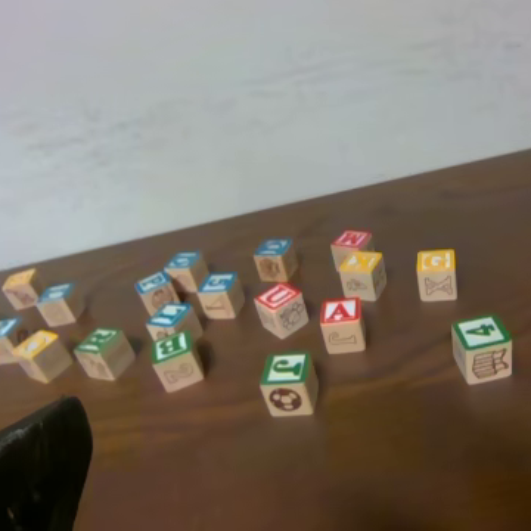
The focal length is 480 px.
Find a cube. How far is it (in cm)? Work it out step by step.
Location: (176, 362)
Edges: (167, 339), (185, 385)
Size in the image = √((185 − 167)² + (385 − 339)²) = 49 px
True size ≈ 3.8 cm
Depth = focal length × true size / size in the image = 480 × 3.8 / 49 = 37.2 cm
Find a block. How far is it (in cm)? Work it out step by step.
Location: (481, 337)
Edges: (476, 317), (489, 381)
Size in the image = √((489 − 476)² + (381 − 317)²) = 65 px
True size ≈ 4.2 cm
Depth = focal length × true size / size in the image = 480 × 4.2 / 65 = 31.0 cm
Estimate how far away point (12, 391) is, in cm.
40.7
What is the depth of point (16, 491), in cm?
7.0
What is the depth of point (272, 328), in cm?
39.6
